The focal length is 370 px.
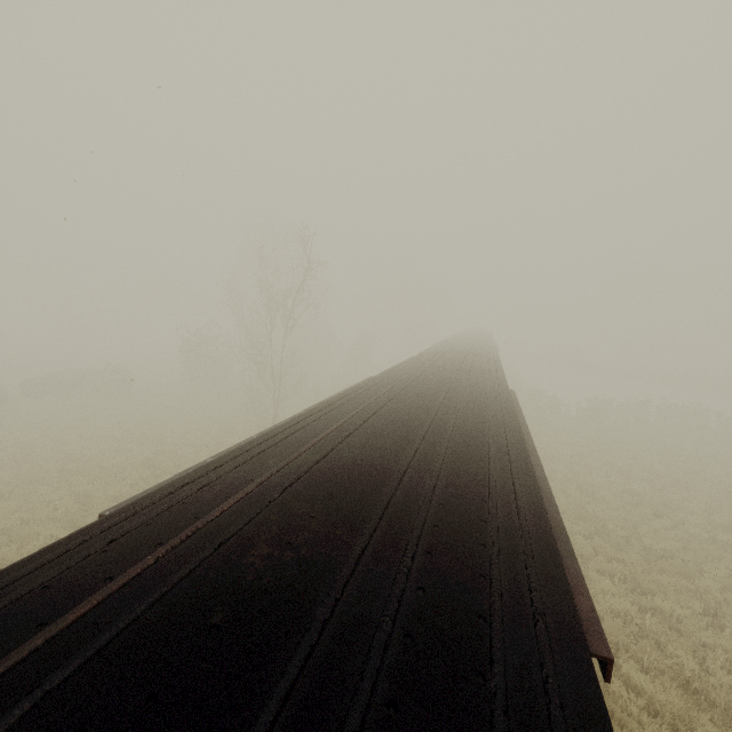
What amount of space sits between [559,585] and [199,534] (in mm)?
2407

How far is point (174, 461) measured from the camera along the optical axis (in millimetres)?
16406

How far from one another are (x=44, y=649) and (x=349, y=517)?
5.51 feet

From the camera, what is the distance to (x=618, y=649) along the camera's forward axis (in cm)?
805

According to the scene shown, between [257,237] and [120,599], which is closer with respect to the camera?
[120,599]

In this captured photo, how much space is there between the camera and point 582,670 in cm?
181

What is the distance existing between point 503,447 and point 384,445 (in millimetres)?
1697

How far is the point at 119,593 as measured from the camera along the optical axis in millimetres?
1946

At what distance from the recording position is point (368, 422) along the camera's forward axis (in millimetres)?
5008

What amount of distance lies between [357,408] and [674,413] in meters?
30.5

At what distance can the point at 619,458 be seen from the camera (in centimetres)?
1898

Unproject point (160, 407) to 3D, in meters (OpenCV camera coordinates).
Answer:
(-13.63, 2.77, 24.30)

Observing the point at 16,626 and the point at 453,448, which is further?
the point at 453,448

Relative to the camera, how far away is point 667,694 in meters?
6.71

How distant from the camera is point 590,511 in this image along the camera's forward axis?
1322 centimetres

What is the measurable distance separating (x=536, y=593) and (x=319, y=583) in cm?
133

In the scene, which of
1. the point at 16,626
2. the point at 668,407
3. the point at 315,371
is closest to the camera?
the point at 16,626

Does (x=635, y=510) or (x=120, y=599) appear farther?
(x=635, y=510)

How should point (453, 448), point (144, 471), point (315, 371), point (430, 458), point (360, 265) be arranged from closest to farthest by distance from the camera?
point (430, 458)
point (453, 448)
point (144, 471)
point (315, 371)
point (360, 265)

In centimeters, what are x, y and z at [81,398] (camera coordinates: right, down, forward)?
(-2017, 231, 2597)

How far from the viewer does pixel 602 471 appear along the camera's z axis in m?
17.3
